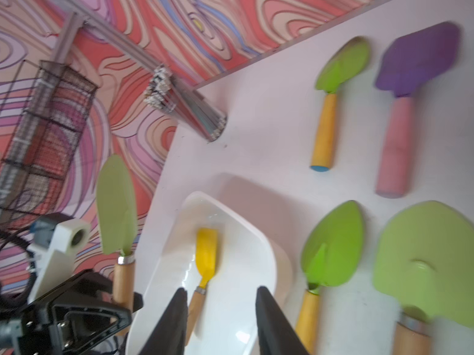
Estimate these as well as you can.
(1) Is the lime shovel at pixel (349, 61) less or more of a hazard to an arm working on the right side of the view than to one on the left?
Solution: More
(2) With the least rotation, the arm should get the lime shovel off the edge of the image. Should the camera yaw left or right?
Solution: Left
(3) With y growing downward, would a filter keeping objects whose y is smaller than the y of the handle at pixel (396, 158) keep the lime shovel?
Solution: Yes
